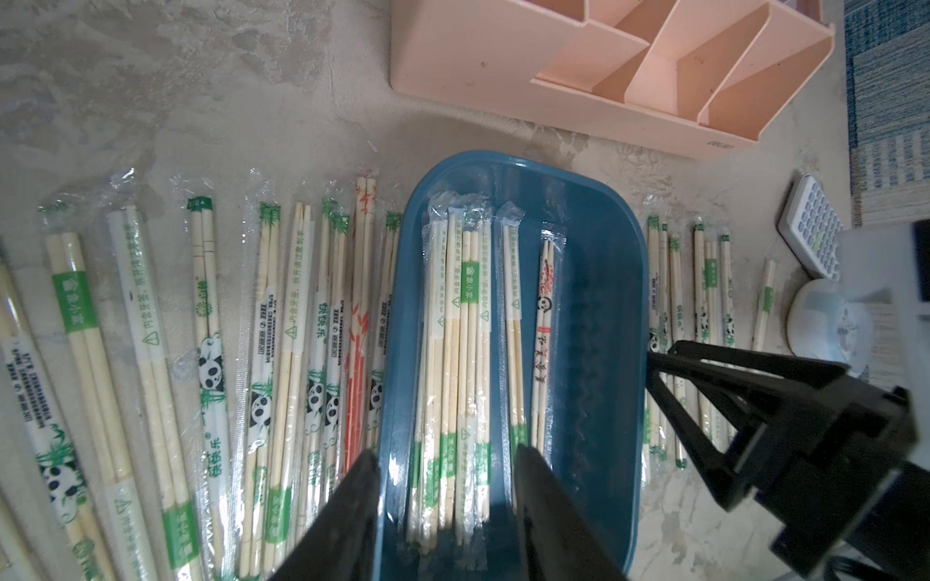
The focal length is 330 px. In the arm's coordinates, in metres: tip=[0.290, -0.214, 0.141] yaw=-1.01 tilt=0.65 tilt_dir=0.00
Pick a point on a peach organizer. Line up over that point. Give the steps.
Peach organizer: pixel (670, 75)
Where the gripper would land: (397, 400)
Gap right in the image ≈ 0.225 m
Gap up in the image ≈ 0.223 m
Image right, in the arm's axes = (cos(yaw), sin(yaw)) = (cos(-1.01), sin(-1.01)) = (0.532, -0.847)
Image up, in the arm's axes = (-sin(yaw), cos(yaw)) = (0.847, 0.532)
Move = gap right · image right + gap up · image up = 0.225 · (0.532, -0.847) + 0.223 · (0.847, 0.532) = (0.309, -0.072) m
New position = tip + move = (0.290, -0.214) + (0.309, -0.072) = (0.599, -0.286) m
Length of the move = √(0.309² + (-0.072)²) = 0.317 m
Lined up before moving (within 0.02 m)? 0.317 ≥ 0.02, so no
